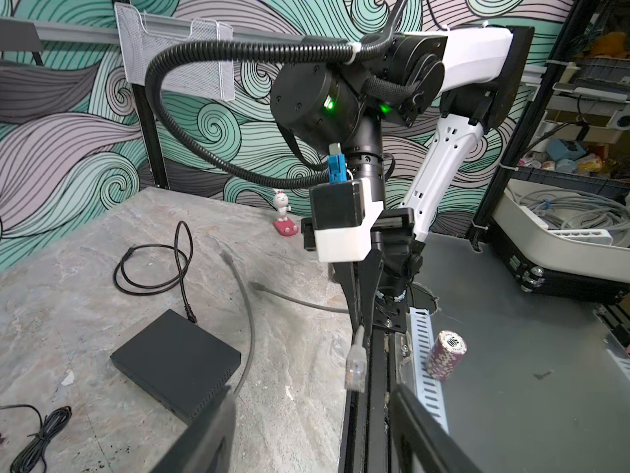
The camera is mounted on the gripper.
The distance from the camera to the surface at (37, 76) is 56.3 cm.
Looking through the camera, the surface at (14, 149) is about 54.4 cm away.
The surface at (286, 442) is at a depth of 33.7 cm.
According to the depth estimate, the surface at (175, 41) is 64.1 cm from the camera.
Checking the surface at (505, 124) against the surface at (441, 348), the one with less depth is the surface at (441, 348).
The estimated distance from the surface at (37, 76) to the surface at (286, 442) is 82.2 cm.
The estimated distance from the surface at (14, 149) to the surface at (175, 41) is 40.4 cm.
